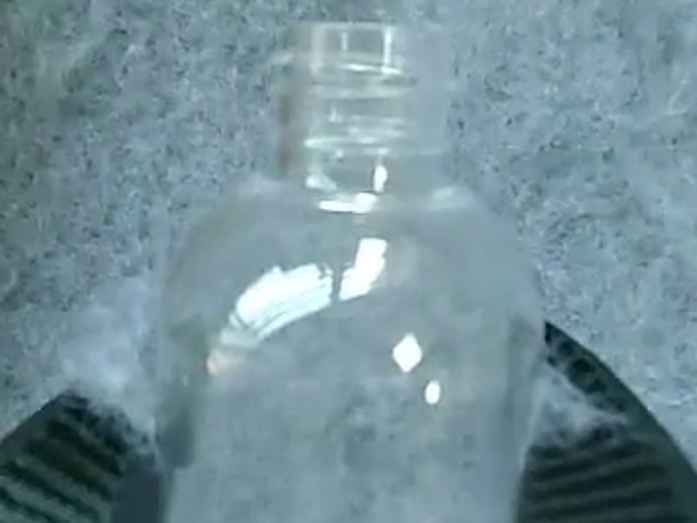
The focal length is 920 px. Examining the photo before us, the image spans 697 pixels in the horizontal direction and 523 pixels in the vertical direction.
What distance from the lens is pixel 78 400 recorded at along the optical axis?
11.1 cm

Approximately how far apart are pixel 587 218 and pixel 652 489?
0.272 feet

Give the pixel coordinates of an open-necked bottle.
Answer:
[347, 294]

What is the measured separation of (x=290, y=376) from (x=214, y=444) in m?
0.01

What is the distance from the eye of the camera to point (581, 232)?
0.17 m

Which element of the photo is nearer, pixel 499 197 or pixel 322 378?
pixel 322 378

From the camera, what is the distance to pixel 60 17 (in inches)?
7.20

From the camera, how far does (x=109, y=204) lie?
0.615 ft

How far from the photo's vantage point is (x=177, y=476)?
0.12 m

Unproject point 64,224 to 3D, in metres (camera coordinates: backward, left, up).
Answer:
(-0.189, 0.060, 0.008)

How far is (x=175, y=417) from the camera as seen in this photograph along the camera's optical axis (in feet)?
0.38

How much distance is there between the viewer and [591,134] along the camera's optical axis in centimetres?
17.2

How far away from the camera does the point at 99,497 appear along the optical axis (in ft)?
0.32

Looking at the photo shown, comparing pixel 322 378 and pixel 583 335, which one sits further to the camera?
pixel 583 335

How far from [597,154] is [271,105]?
61mm

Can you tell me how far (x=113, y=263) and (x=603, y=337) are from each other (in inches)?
3.82

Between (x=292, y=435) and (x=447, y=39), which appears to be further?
(x=447, y=39)

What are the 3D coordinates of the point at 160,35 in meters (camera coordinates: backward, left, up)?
(-0.180, 0.037, 0.045)
